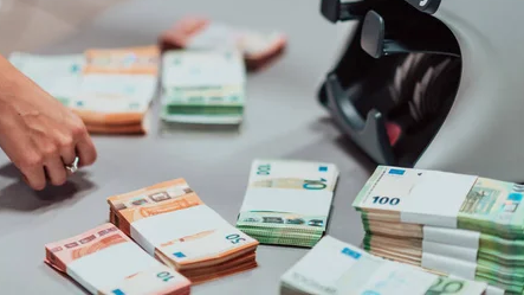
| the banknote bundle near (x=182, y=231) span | 5.1 inches. |
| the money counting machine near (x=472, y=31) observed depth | 47.0 inches. |
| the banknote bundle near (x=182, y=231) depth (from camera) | 46.6 inches. |
